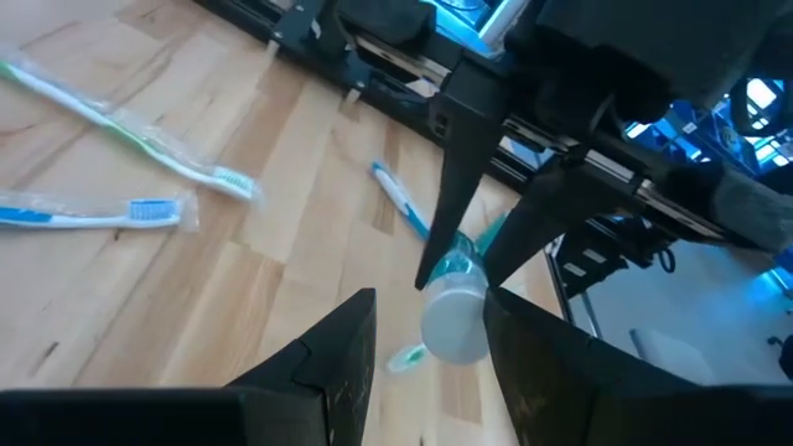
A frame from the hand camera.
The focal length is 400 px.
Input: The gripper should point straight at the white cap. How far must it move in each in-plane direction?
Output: You'd go 5 mm right and 9 mm down.
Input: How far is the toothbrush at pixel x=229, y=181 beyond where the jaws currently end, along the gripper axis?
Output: Roughly 194 mm ahead of the tips.
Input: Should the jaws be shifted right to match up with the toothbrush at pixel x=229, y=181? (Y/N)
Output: N
